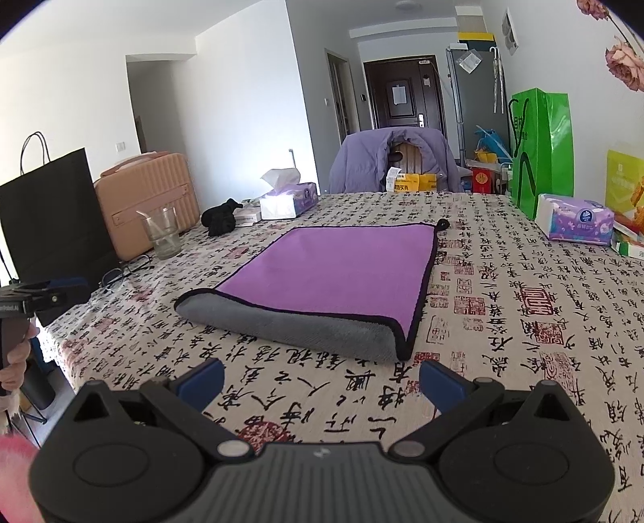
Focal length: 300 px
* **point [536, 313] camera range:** 265 millimeters
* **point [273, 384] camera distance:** 253 millimeters
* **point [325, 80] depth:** 3010 millimeters
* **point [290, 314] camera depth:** 316 millimeters
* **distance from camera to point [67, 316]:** 458 millimeters
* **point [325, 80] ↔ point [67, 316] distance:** 3691 millimeters
